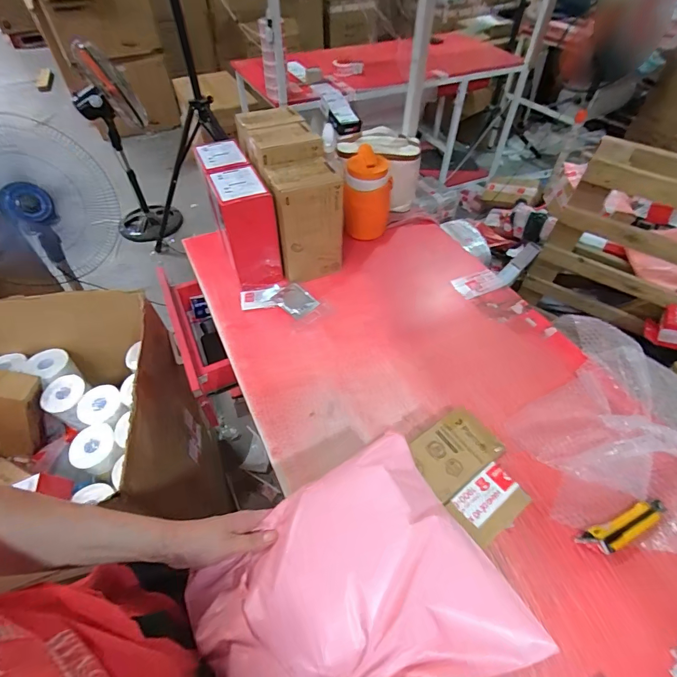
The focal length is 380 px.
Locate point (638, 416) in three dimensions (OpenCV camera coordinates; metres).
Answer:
(0.556, 0.145, 0.708)

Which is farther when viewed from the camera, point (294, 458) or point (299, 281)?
point (299, 281)

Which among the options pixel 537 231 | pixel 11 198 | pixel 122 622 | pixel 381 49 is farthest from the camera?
pixel 381 49

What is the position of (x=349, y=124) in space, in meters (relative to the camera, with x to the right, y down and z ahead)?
(0.052, -1.043, 1.859)

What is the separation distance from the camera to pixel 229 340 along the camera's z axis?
868mm

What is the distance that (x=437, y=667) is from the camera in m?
0.400

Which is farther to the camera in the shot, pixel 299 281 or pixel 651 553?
pixel 299 281

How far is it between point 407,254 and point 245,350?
1.695 ft

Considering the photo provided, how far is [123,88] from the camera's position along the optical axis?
213.7 centimetres

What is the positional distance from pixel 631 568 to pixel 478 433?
0.286 metres

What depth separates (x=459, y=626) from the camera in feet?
1.322

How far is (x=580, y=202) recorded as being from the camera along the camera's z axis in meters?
1.297

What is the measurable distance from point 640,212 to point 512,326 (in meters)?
1.487

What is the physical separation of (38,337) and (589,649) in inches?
52.00

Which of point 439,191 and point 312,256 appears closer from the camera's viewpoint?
point 312,256

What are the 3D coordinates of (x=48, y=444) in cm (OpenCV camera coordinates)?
(-83.4, 30.5, 109.8)

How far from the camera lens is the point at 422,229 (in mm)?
1142

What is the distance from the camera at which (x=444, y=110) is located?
8.158ft

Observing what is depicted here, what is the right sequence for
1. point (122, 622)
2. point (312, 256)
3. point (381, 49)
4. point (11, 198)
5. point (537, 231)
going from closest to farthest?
point (122, 622), point (312, 256), point (11, 198), point (537, 231), point (381, 49)

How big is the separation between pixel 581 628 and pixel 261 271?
933 mm

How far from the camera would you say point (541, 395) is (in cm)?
74.8

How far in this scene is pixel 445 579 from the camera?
430 mm

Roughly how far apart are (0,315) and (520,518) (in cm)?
125.5
